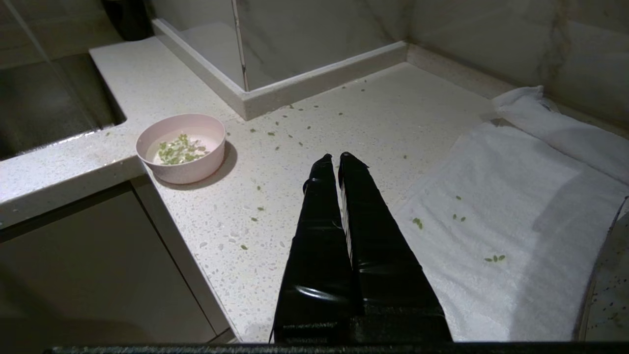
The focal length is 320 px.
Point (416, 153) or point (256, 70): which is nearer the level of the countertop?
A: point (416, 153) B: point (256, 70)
A

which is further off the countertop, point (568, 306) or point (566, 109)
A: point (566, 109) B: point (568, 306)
A

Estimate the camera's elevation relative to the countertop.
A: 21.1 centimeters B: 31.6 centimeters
B

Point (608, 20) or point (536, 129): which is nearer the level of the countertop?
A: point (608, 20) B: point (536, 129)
B

